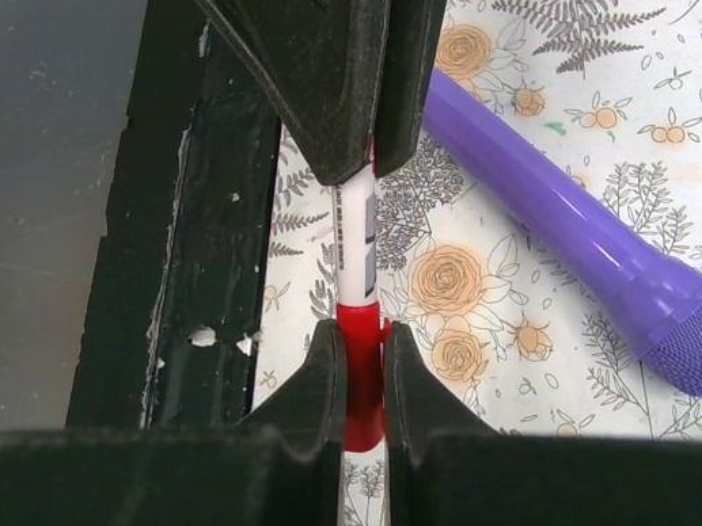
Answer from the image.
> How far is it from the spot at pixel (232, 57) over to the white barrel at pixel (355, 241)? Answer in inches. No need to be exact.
12 inches
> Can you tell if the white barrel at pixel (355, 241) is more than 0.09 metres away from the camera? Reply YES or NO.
YES
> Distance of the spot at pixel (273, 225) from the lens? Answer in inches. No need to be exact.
13 inches
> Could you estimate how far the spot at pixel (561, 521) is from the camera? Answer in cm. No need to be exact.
3 centimetres
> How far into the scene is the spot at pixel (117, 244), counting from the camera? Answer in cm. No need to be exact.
36 centimetres
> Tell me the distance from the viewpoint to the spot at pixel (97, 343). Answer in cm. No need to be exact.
34 centimetres
